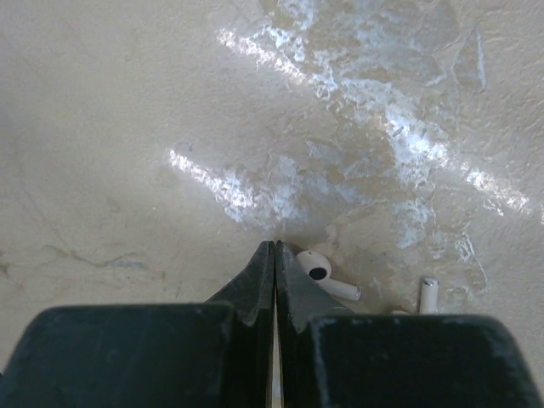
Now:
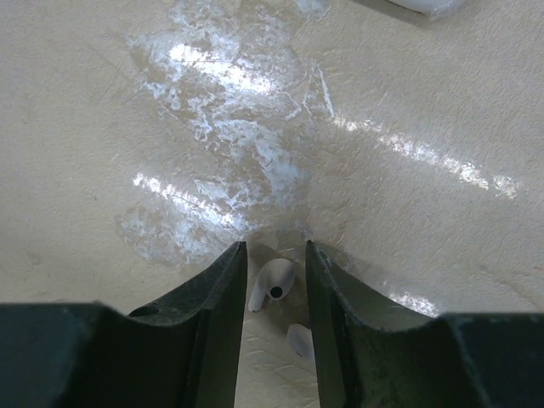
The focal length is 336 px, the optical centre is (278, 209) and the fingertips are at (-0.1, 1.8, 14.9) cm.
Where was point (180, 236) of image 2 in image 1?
[279, 201]
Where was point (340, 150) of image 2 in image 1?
[484, 126]
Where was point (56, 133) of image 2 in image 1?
[159, 74]
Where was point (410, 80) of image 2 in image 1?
out of view
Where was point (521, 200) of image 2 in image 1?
out of view
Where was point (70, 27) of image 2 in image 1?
out of view
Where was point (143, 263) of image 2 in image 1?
[232, 225]
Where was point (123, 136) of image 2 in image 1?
[233, 84]
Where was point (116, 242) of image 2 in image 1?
[205, 199]
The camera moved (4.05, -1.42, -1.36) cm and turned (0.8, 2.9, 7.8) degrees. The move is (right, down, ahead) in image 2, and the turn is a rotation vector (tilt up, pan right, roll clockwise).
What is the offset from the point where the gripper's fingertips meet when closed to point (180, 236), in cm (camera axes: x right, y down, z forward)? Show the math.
Match in image 1: (279, 201)
Lens distortion: small
Without the rotation = (279, 201) rotated by (-0.8, -2.9, -7.8) degrees = (261, 207)
Disparity in x = 261 - 180 = 81 px
Pixels from centre = 261 - 278 = -17 px
Depth = (focal length · move right - pixels from centre · move ahead) / disparity = (336 · 4.05 - (-17) · (-1.36)) / 81 = (1360.8 - 23.12) / 81 = 1337.68 / 81 = 16.5 cm
Right of the camera = (x - centre x) · depth / focal length = (180 - 278) · 16.5 / 336 = -4.8 cm
Down from the camera = (y - centre y) · depth / focal length = (236 - 209) · 16.5 / 336 = 1.3 cm
Offset = (right, down, depth) - fingertips = (-4.8, 1.3, 16.5) - (-0.1, 1.8, 14.9) = (-4.7, -0.5, 1.6) cm
Between the fingers? maybe
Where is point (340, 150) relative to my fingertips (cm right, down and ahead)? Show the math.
Match in image 1: (484, 126)
Lens distortion: small
Without the rotation = (484, 126) rotated by (-0.8, -2.9, -7.8) degrees = (448, 108)
Disparity in x = 448 - 340 = 108 px
Pixels from centre = 448 - 278 = 170 px
Depth = (focal length · move right - pixels from centre · move ahead) / disparity = (336 · 4.05 - 170 · (-1.36)) / 108 = (1360.8 - (-231.2)) / 108 = 1592 / 108 = 14.7 cm
Right of the camera = (x - centre x) · depth / focal length = (340 - 278) · 14.7 / 336 = 2.7 cm
Down from the camera = (y - centre y) · depth / focal length = (150 - 209) · 14.7 / 336 = -2.6 cm
Offset = (right, down, depth) - fingertips = (2.7, -2.6, 14.7) - (-0.1, 1.8, 14.9) = (2.8, -4.4, -0.2) cm
Between the fingers? no
